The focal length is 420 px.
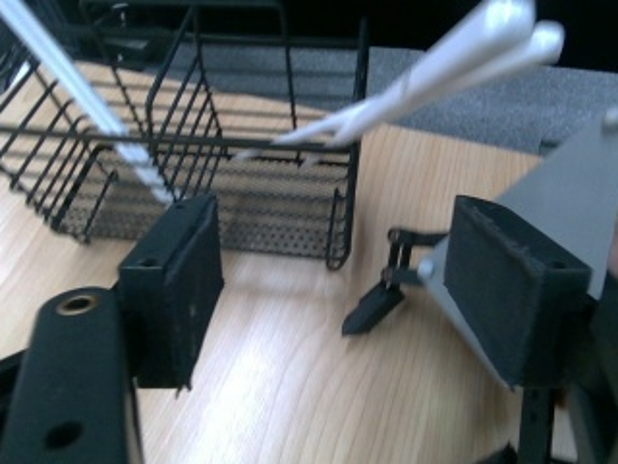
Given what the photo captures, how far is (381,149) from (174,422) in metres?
0.252

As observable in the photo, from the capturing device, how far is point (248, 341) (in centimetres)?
26.8

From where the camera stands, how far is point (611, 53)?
1.001 meters

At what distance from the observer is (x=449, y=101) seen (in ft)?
4.192

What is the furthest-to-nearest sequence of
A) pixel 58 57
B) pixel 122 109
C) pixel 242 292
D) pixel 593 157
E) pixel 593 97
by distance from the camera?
pixel 593 97 > pixel 122 109 > pixel 242 292 > pixel 58 57 > pixel 593 157

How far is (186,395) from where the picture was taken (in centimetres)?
25.1

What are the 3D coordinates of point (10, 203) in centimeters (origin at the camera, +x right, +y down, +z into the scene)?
(-24.2, -2.3, 33.7)

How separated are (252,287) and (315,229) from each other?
62 millimetres

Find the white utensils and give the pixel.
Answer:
[468, 45]

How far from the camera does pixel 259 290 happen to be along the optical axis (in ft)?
0.943

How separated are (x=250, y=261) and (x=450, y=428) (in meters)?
0.164

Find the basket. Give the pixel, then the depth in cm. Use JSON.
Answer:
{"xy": [190, 165], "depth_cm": 32.9}

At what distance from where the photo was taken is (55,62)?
0.232m

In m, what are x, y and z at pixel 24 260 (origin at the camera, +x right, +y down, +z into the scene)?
(-0.210, 0.021, 0.306)

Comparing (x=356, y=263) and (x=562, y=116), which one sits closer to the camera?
(x=356, y=263)

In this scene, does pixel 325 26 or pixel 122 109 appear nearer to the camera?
pixel 122 109

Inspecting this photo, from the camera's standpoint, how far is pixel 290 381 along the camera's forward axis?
25.4 cm

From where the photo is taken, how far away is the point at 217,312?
280 mm

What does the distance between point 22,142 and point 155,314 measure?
39.2 centimetres
